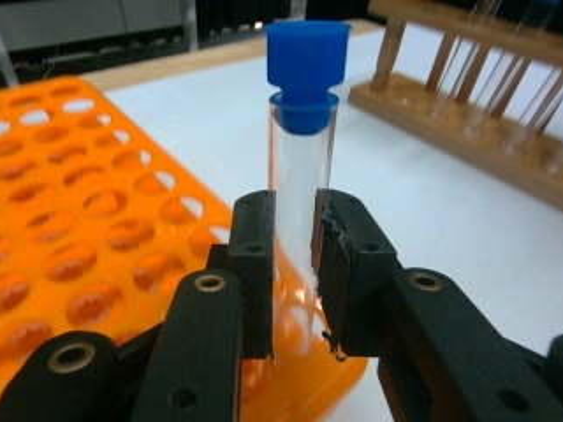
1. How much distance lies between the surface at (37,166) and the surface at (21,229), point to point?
Around 0.042 meters
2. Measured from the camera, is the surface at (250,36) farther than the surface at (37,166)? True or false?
True
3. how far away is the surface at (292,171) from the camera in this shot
Around 0.073 meters
